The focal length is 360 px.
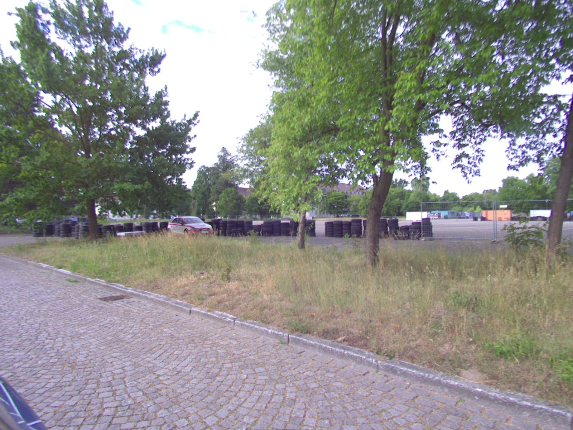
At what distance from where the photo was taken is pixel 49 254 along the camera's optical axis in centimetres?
1323

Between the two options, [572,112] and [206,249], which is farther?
[206,249]

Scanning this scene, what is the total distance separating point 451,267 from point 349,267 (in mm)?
2085

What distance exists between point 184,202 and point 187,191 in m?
0.76

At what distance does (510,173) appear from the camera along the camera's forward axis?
788 cm

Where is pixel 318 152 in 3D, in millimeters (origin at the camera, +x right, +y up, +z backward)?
(559, 1058, -6222)

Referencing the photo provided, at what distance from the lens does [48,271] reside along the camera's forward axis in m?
10.5

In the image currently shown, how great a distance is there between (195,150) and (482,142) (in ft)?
45.7

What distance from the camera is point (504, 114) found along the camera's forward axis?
528 centimetres

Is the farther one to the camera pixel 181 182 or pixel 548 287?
pixel 181 182

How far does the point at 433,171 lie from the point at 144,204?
16.1 metres

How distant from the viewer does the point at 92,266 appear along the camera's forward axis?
9.65m

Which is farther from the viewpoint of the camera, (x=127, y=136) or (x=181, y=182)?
(x=181, y=182)

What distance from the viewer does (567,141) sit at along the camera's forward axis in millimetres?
6536

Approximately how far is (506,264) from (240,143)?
349 inches

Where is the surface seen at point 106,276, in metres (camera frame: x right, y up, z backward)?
(-4.30, -1.43, -8.54)

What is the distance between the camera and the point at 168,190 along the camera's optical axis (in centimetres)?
1795

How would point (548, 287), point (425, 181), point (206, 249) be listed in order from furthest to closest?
point (206, 249), point (425, 181), point (548, 287)

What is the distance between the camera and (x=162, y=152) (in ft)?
63.5

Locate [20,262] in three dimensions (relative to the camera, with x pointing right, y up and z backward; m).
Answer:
(-9.49, -1.66, -12.79)

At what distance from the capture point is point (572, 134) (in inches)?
219

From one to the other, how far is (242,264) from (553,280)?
6.14m

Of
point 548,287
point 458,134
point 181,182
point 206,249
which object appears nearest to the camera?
point 548,287
